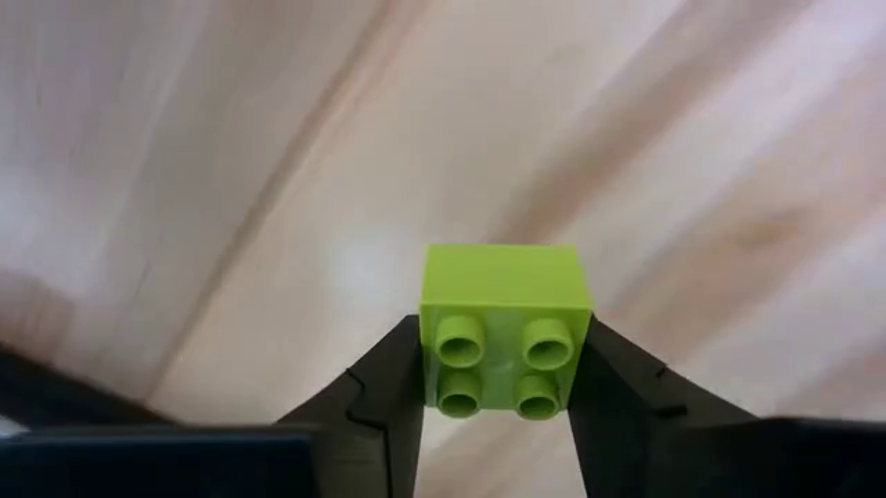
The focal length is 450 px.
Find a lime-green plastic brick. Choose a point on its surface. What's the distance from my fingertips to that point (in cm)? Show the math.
Where the fingertips would meet: at (488, 331), depth ≈ 11.0 cm
Lime-green plastic brick: at (505, 296), depth ≈ 8.2 cm
Forward = object depth − fingertip depth = 8.2 − 11.0 = -2.8 cm
Right of the fingertips ≈ 0.1 cm
Down from the fingertips ≈ -1.1 cm
Distance = √(forward² + right² + down²) = √((-2.8)² + 0.1² + (-1.1)²) = 3.0 cm
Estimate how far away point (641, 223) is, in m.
0.127
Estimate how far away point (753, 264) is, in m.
0.133
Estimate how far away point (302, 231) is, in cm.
12.9
